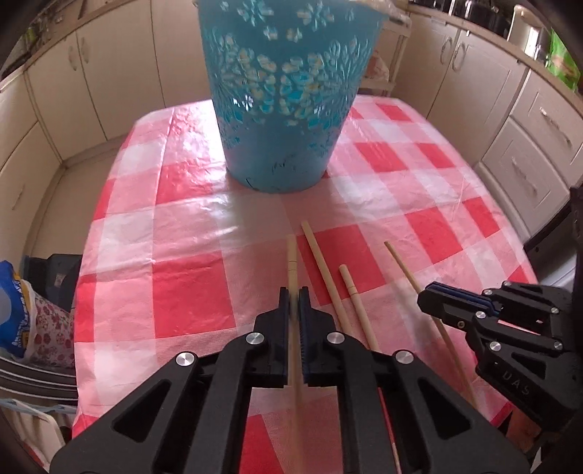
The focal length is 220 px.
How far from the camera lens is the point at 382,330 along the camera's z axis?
136 mm

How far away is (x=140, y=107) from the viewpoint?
0.74 meters

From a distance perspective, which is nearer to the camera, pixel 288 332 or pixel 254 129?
pixel 288 332

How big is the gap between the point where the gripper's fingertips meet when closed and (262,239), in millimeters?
53

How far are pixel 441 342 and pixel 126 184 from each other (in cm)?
32.1

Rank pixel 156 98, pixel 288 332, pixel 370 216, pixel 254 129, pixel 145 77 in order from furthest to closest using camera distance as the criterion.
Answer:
pixel 156 98, pixel 145 77, pixel 370 216, pixel 254 129, pixel 288 332

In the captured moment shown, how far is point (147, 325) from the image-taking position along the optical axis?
119 mm

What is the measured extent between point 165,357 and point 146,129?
0.929ft

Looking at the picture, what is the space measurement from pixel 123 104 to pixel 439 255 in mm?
1225

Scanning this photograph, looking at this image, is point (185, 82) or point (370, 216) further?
point (185, 82)

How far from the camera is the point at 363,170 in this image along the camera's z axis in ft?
0.73

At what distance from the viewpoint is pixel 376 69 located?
706 mm

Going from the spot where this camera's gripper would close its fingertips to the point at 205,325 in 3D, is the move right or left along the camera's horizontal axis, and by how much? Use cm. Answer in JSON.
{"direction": "left", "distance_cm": 5.3}

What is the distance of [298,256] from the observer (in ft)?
0.53

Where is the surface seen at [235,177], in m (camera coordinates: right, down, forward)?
(-0.050, -0.054, 0.195)

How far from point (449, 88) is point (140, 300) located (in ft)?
3.55

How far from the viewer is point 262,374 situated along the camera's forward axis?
67 mm

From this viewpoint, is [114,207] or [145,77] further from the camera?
[145,77]

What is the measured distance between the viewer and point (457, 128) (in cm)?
62.7

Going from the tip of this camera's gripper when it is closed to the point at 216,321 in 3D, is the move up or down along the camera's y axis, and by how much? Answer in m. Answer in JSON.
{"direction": "down", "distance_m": 0.019}

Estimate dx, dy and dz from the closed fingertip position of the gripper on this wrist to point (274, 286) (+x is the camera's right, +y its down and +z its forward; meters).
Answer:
(-0.010, -0.002, 0.017)

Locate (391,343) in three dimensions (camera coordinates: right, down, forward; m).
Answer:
(0.070, 0.073, 0.130)

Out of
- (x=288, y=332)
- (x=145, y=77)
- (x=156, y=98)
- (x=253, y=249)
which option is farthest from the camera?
(x=156, y=98)

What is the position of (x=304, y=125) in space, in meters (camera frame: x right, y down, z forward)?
(0.010, -0.073, 0.135)

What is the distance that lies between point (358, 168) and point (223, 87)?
0.526 ft

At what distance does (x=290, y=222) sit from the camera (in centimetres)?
17.8

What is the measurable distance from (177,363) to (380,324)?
12.8 cm
